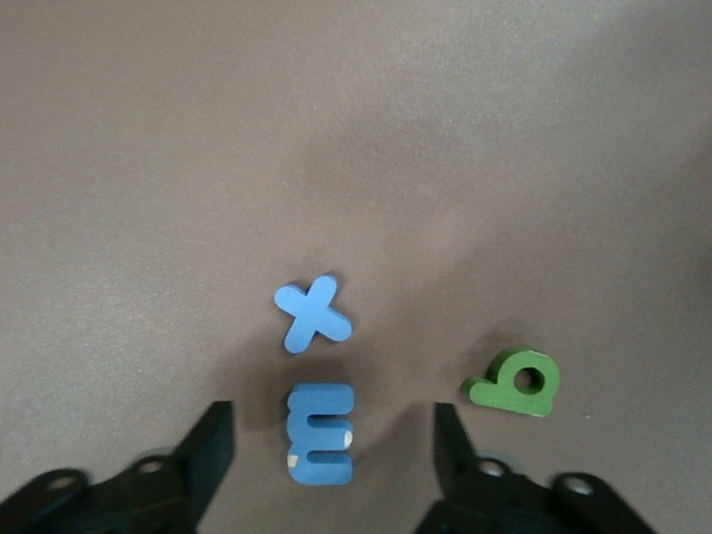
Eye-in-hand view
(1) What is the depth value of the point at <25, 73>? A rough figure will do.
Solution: About 6 inches.
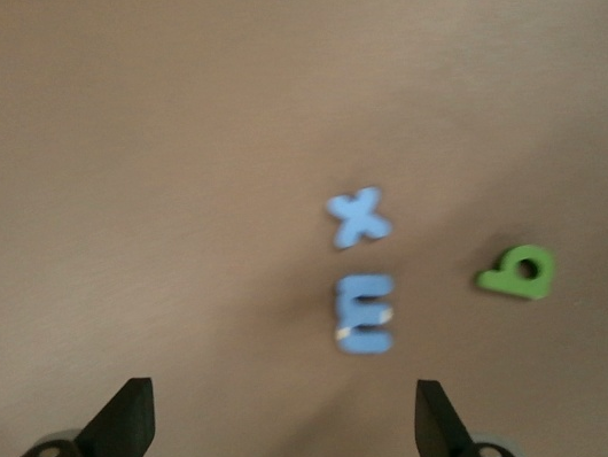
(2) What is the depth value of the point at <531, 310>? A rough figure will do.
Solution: About 8 inches.
